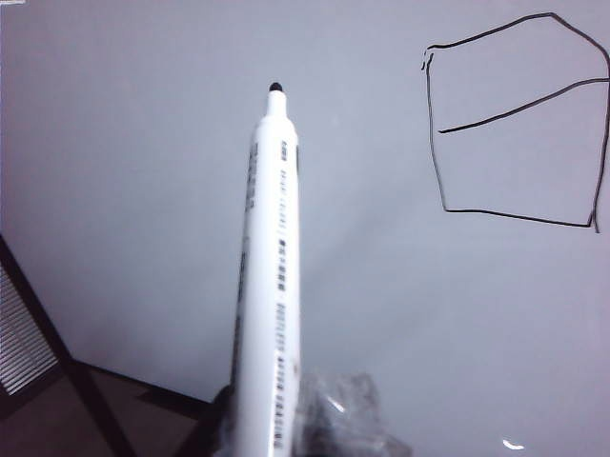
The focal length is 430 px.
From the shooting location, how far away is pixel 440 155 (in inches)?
14.38

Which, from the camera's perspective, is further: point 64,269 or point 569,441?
point 64,269

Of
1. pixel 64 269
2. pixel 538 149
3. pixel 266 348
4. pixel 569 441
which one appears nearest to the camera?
pixel 266 348

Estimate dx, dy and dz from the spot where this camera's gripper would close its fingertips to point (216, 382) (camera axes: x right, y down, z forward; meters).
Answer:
(-0.152, 0.229, 0.650)

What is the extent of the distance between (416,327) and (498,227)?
155 millimetres

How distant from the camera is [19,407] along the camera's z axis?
2.980ft

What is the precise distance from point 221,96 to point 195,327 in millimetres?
396

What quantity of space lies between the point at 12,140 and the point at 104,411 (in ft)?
2.088

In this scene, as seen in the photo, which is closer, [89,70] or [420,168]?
[420,168]

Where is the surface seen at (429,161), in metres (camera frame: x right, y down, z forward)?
(0.102, -0.056, 0.372)

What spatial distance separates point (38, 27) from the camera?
50.9 cm

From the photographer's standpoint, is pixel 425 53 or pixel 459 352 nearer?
pixel 425 53

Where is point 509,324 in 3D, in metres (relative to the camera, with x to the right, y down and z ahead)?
(0.189, 0.092, 0.414)

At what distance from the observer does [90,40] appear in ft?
1.581

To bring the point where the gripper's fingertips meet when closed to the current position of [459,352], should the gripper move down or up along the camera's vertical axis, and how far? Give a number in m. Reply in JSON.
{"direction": "down", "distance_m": 0.096}

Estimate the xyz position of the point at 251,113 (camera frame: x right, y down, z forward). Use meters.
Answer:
(-0.059, -0.113, 0.433)

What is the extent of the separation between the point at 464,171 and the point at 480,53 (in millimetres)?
92

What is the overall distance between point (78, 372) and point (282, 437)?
1.061 metres

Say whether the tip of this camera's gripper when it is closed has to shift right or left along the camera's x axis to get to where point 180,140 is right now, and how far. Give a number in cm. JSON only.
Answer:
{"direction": "left", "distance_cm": 13.9}

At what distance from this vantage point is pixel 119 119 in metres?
0.524

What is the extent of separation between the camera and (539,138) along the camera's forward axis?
32.4cm

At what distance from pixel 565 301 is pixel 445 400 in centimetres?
20.0

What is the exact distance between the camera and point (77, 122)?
564 millimetres

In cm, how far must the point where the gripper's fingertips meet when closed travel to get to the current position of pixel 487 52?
30.3

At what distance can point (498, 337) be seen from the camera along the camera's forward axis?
0.427 m

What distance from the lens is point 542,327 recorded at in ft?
1.307

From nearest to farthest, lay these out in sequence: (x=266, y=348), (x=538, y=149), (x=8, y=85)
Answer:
1. (x=266, y=348)
2. (x=538, y=149)
3. (x=8, y=85)
